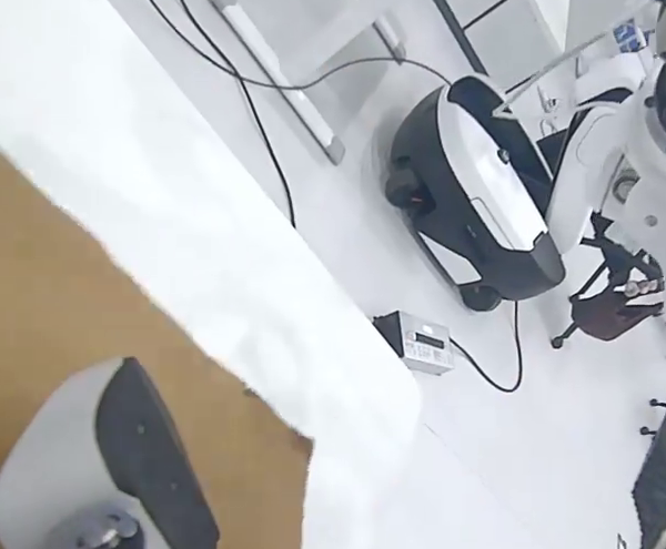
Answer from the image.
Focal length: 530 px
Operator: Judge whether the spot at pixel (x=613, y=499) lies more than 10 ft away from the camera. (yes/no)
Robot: No
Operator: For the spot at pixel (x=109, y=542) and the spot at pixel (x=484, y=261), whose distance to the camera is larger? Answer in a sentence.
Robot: Depth comparison of the spot at pixel (x=109, y=542) and the spot at pixel (x=484, y=261): the farther is the spot at pixel (x=484, y=261).
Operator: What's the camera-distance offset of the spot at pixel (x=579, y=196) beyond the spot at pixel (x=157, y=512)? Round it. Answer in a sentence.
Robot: Relative to the spot at pixel (x=157, y=512), the spot at pixel (x=579, y=196) is further back by 5 ft.
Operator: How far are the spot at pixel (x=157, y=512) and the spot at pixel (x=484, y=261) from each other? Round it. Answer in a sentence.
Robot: In the real scene, the spot at pixel (x=157, y=512) and the spot at pixel (x=484, y=261) are separated by 5 ft, point to point.
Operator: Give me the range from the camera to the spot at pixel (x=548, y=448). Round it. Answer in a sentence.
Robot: The spot at pixel (x=548, y=448) sits 6 ft from the camera.
